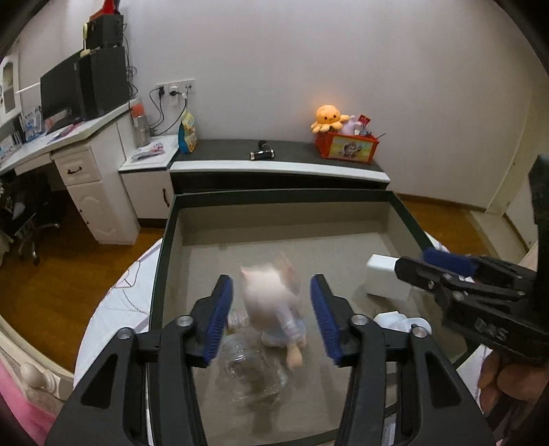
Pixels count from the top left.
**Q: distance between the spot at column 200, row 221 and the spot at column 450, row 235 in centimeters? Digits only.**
207.3

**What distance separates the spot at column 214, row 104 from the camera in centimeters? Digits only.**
105.3

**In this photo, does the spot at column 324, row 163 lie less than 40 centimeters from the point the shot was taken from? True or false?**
false

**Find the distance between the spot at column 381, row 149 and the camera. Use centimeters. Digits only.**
129.9

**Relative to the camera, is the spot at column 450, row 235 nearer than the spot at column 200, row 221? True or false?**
false

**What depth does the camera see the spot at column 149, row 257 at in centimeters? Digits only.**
22.1

